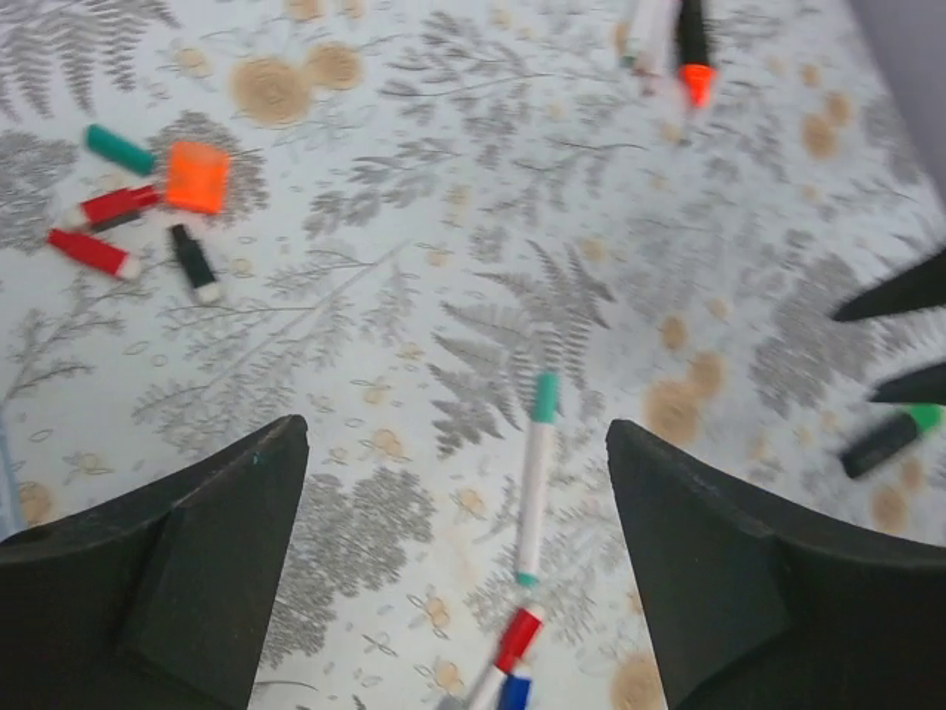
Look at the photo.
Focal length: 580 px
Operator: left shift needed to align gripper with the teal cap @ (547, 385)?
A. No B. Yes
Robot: A
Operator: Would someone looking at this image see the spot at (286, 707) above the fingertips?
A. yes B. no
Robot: B
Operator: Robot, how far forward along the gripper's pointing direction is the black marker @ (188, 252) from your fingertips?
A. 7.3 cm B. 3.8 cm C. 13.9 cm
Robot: C
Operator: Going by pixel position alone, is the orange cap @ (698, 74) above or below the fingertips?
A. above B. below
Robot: A
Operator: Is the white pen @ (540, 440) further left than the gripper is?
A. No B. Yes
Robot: A
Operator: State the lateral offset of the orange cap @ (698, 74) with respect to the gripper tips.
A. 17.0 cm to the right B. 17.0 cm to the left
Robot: A
